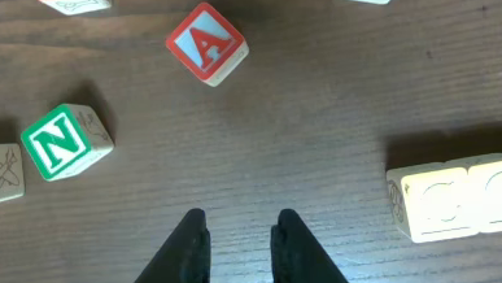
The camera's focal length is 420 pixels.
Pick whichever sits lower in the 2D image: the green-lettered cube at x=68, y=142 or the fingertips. the fingertips
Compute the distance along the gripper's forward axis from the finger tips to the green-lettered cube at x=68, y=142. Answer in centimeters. 10.5 centimeters
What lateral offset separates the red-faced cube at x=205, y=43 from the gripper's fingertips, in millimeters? left: 14 millimeters
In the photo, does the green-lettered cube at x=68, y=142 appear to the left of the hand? yes
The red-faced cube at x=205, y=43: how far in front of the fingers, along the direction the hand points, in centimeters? 12.5 centimeters
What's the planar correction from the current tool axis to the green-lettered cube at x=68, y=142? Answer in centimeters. left: 8.3 centimeters / down: 4.6 centimeters
